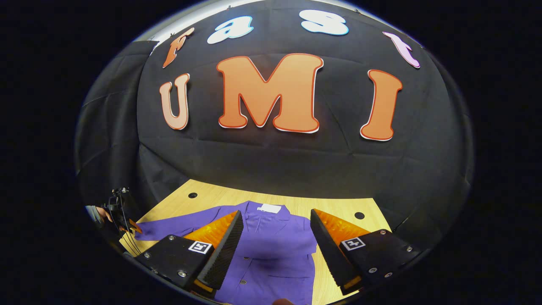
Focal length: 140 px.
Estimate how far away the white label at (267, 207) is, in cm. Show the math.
Actual size ≈ 9.6 cm
Opposite edges: (258, 207), (280, 209)
Size in the image = √((280 - 258)² + (209 - 207)²) = 22 px
Distance from the camera = focal length · actual size / size in the image = 140 · 9.6 / 22 = 61.1 cm
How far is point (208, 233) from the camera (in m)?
0.092
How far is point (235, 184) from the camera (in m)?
0.674
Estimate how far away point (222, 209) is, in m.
0.533
